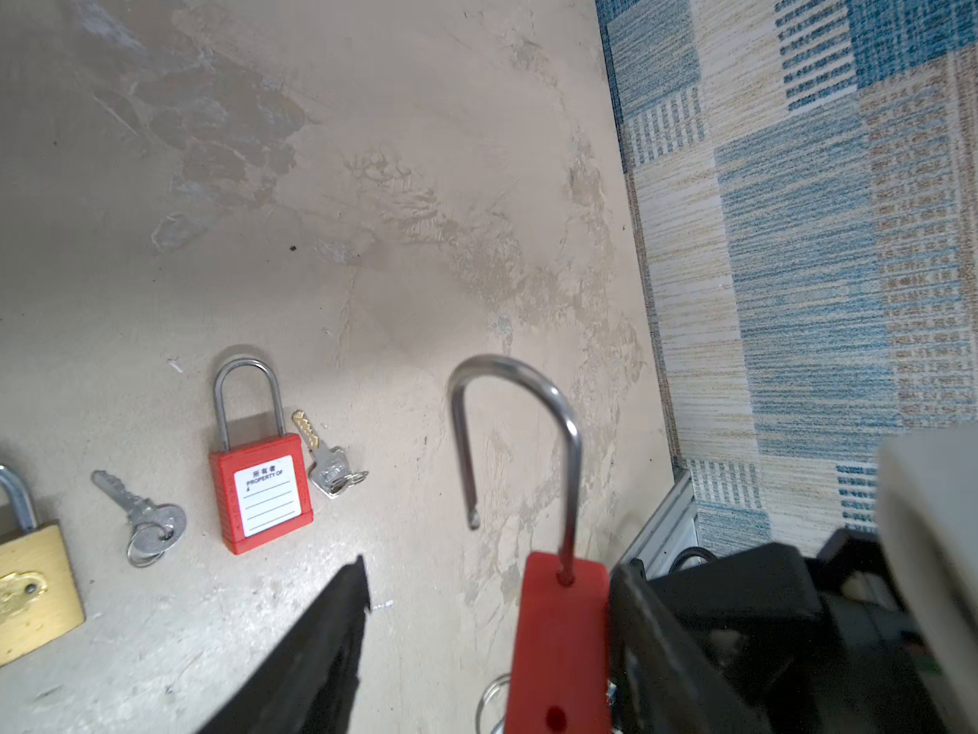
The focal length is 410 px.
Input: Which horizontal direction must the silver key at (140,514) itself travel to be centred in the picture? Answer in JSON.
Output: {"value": "right"}
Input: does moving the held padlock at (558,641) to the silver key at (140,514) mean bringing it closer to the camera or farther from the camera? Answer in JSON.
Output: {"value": "farther"}
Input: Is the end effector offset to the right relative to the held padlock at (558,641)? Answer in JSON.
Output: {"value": false}
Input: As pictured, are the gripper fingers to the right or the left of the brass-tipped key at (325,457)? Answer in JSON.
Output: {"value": "right"}
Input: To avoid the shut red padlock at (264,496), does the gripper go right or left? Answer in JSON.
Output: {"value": "right"}
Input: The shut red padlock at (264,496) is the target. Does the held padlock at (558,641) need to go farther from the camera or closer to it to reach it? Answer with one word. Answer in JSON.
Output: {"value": "farther"}
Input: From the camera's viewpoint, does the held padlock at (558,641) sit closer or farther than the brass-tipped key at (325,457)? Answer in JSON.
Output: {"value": "closer"}
